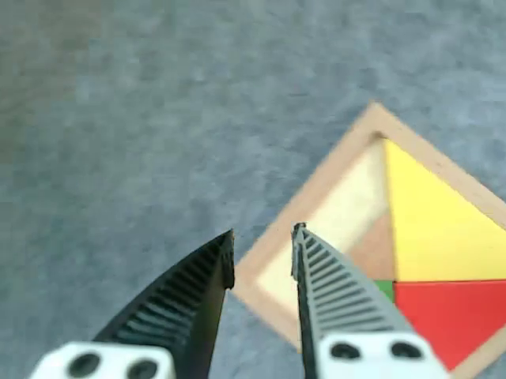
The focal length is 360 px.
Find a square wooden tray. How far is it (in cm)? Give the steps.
Location: (316, 190)
Endpoints: (298, 191), (498, 356)
Size in the image = √((498 - 298)² + (356 - 191)²) = 259 px
True size ≈ 12.3 cm
Depth = focal length × true size / size in the image = 360 × 12.3 / 259 = 17.1 cm
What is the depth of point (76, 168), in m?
0.21
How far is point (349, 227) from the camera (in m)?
0.18
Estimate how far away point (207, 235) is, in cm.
19.8
